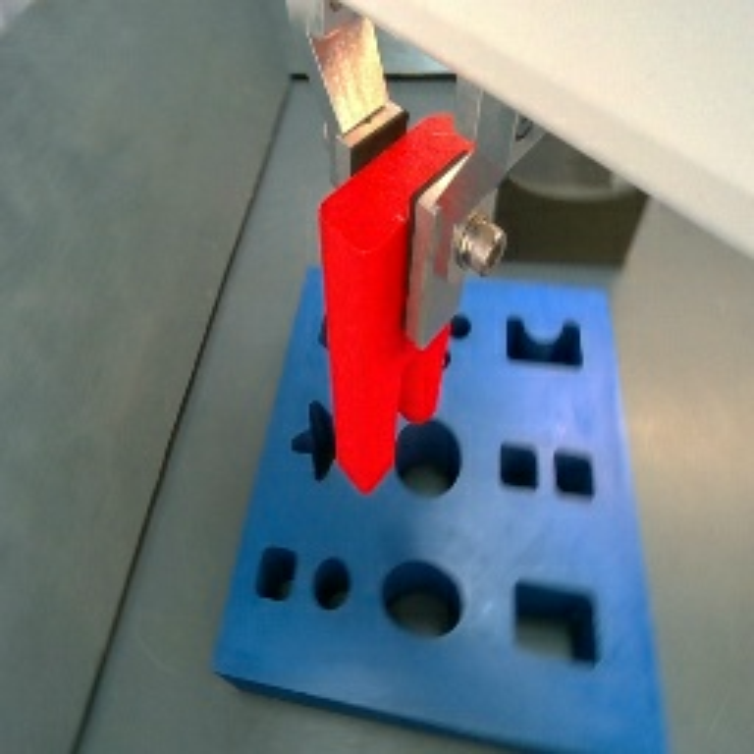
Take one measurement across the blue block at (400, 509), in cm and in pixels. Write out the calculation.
Physical size ≈ 22.7 cm
Edges: (252, 503), (634, 519)
Size in the image = sqrt((634 - 252)^2 + (519 - 503)^2) = 382 px
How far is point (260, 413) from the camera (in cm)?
37.5
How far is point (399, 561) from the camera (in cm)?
26.4
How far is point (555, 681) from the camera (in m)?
0.231
